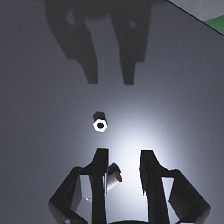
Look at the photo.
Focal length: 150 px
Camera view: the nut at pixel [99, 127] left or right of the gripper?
left
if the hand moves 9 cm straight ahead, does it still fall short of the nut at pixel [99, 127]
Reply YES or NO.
NO
